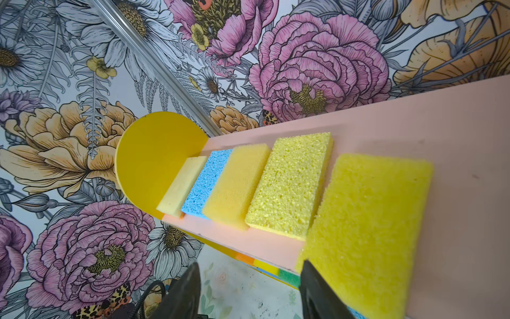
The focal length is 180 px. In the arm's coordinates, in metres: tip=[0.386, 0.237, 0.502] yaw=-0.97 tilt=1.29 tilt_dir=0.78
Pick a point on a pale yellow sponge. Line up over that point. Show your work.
Pale yellow sponge: at (282, 209)
Where the gripper would land: (295, 296)
Gap right in the picture ≈ 0.000 m
Gap up in the picture ≈ 0.072 m
Picture right, in the arm's axes = (cos(yaw), sin(yaw)) = (cos(-0.97), sin(-0.97)) = (0.565, -0.825)
Picture up, in the arm's axes = (-sin(yaw), cos(yaw)) = (0.825, 0.565)
Move = gap right × picture right + gap up × picture up = 0.000 × (0.565, -0.825) + 0.072 × (0.825, 0.565) = (0.059, 0.041) m
Goal = tip + move = (0.386, 0.237) + (0.059, 0.041) = (0.445, 0.278) m
Length of the move = √(0.059² + 0.041²) = 0.072 m
Lined up already (within 0.02 m)? 0.072 ≥ 0.02, so no
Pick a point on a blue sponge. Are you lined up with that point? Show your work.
Blue sponge: at (213, 168)
Where the gripper would land: (295, 296)
Gap right in the picture ≈ -0.117 m
Gap up in the picture ≈ 0.189 m
Picture right, in the arm's axes = (cos(yaw), sin(yaw)) = (cos(-0.97), sin(-0.97)) = (0.565, -0.825)
Picture up, in the arm's axes = (-sin(yaw), cos(yaw)) = (0.825, 0.565)
Move = gap right × picture right + gap up × picture up = -0.117 × (0.565, -0.825) + 0.189 × (0.825, 0.565) = (0.090, 0.203) m
Goal = tip + move = (0.386, 0.237) + (0.090, 0.203) = (0.476, 0.440) m
Length of the move = √(0.090² + 0.203²) = 0.222 m
Lined up (within 0.02 m)? 0.222 ≥ 0.02, so no
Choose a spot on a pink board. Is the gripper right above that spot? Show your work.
Pink board: at (449, 126)
Where the gripper would land: (295, 296)
Gap right in the picture ≈ 0.159 m
Gap up in the picture ≈ 0.105 m
Picture right, in the arm's axes = (cos(yaw), sin(yaw)) = (cos(-0.97), sin(-0.97)) = (0.565, -0.825)
Picture up, in the arm's axes = (-sin(yaw), cos(yaw)) = (0.825, 0.565)
Move = gap right × picture right + gap up × picture up = 0.159 × (0.565, -0.825) + 0.105 × (0.825, 0.565) = (0.176, -0.072) m
Goal = tip + move = (0.386, 0.237) + (0.176, -0.072) = (0.562, 0.165) m
Length of the move = √(0.176² + (-0.072)²) = 0.190 m
Lined up (within 0.02 m)? 0.190 ≥ 0.02, so no
